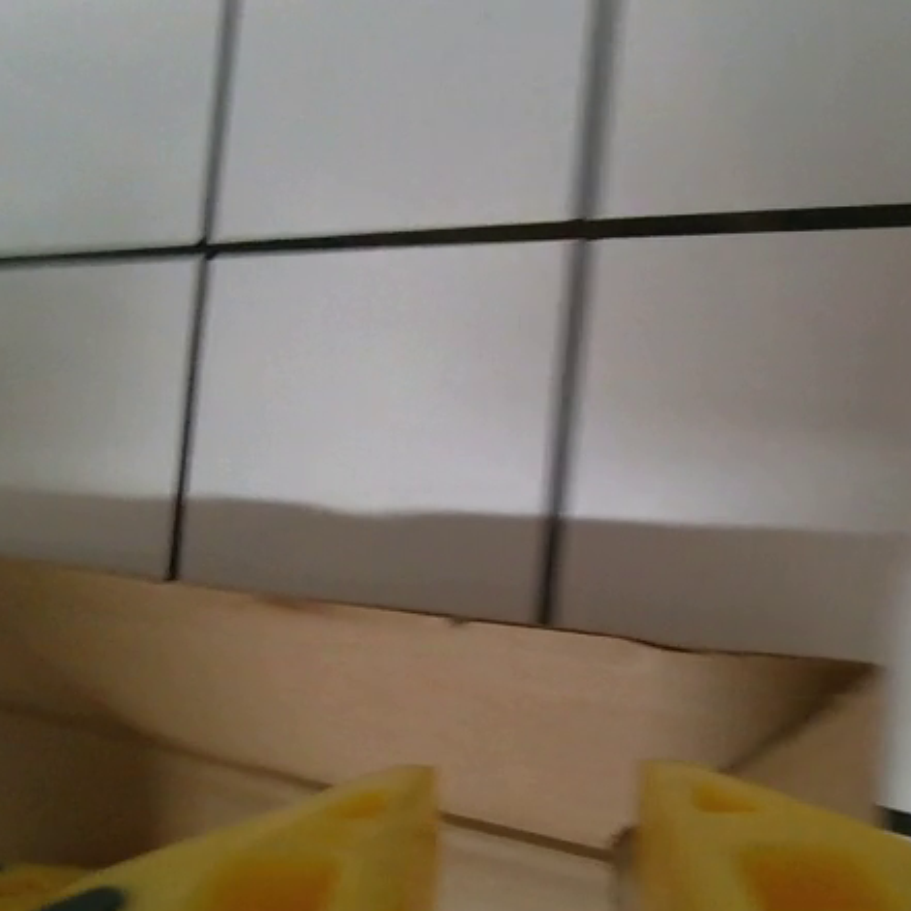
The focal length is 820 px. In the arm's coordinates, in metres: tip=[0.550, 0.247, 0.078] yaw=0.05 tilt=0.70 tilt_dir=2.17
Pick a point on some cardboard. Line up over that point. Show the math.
Cardboard: at (58, 713)
Where the gripper would land: (669, 727)
Error right in the image: about -0.164 m
Error up in the image: about -0.005 m
Image right, in the arm's axes = (cos(yaw), sin(yaw)) = (cos(0.05), sin(0.05)) = (0.999, 0.050)
Image up, in the arm's axes = (-sin(yaw), cos(yaw)) = (-0.050, 0.999)
Move = error right * image right + error up * image up = -0.164 * (0.999, 0.050) + (-0.005) * (-0.050, 0.999) = (-0.164, -0.013) m
New position = tip + move = (0.550, 0.247) + (-0.164, -0.013) = (0.386, 0.234) m
Distance to move = sqrt((-0.164)^2 + (-0.013)^2) = 0.165 m
Lined up before moving (within 0.02 m)? 0.165 >= 0.02, so no
